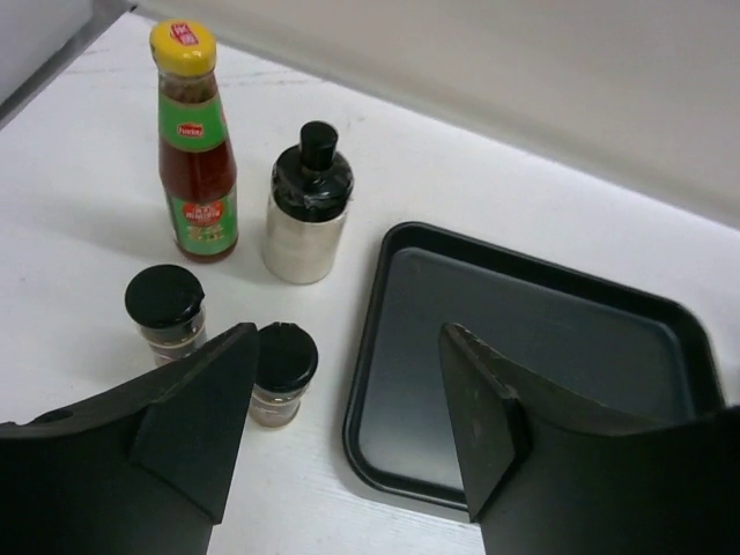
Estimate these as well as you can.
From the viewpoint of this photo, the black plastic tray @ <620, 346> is 44.1 cm away.
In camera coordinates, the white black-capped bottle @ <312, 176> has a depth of 30.4 cm.
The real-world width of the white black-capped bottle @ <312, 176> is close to 5.5 cm.
